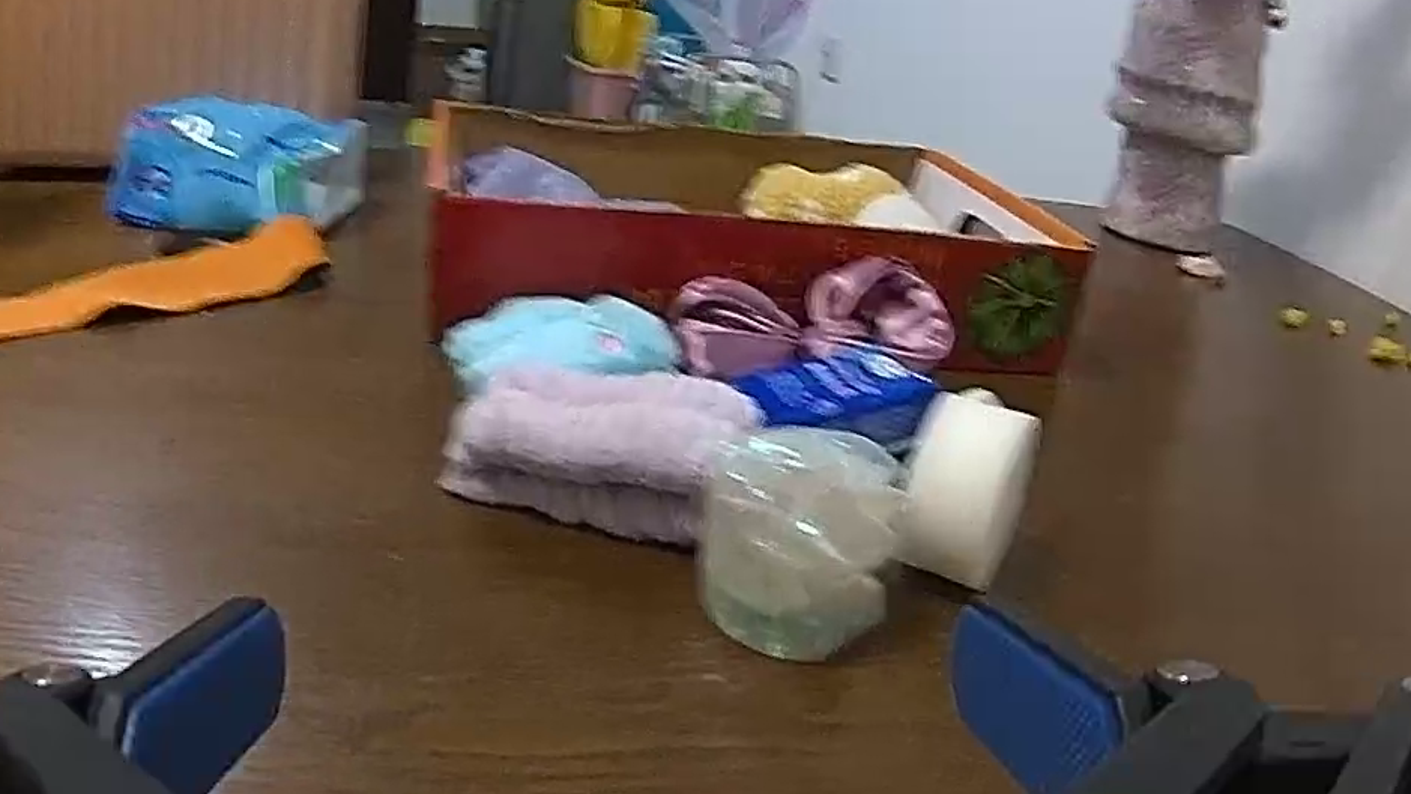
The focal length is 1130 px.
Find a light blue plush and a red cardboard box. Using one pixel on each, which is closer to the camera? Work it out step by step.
Light blue plush: at (598, 339), depth ≈ 42.8 cm
Red cardboard box: at (1007, 277), depth ≈ 52.0 cm
Compare the depths: 42.8 < 52.0
Answer: light blue plush
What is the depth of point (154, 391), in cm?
41.9
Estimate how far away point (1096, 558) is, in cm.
37.9
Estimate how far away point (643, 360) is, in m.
0.425
